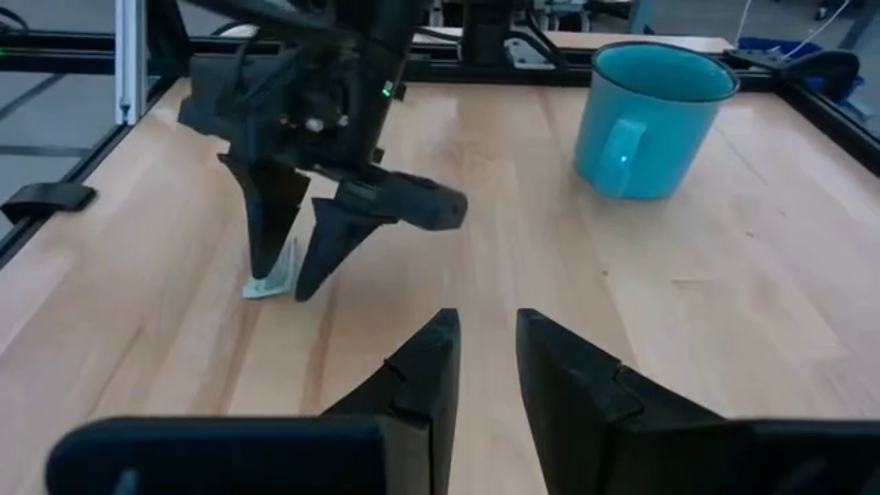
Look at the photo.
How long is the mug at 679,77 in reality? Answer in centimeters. 13.2
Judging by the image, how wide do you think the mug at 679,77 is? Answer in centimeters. 9.3
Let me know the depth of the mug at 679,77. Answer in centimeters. 36.9
